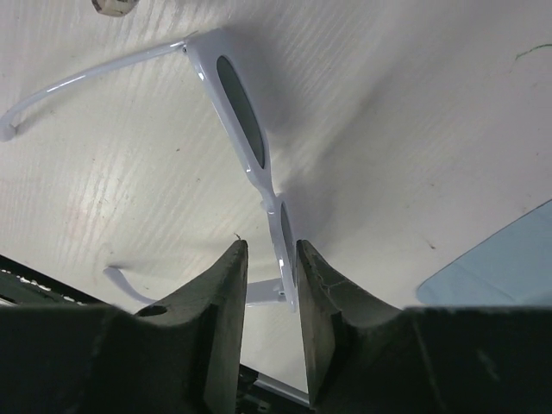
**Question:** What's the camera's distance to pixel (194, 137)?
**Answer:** Looks like 17.9 cm.

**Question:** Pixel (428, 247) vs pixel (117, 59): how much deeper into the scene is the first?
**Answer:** Roughly 4.3 cm farther from the camera.

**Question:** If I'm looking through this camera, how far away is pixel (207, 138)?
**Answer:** Roughly 17.9 cm from the viewpoint.

